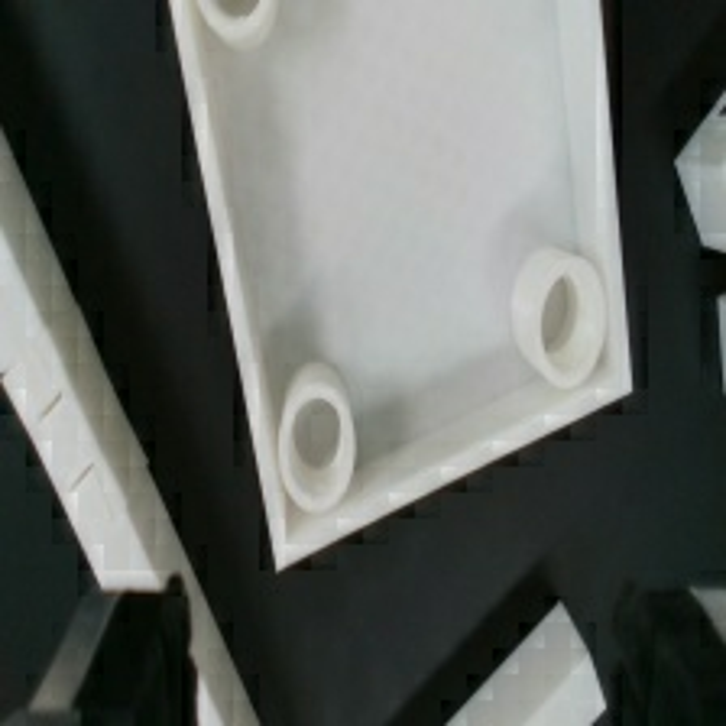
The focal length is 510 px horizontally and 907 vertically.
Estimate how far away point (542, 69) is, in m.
0.233
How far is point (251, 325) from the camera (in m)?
0.212
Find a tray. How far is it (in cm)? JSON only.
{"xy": [413, 209], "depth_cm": 23.3}
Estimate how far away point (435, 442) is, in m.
0.238
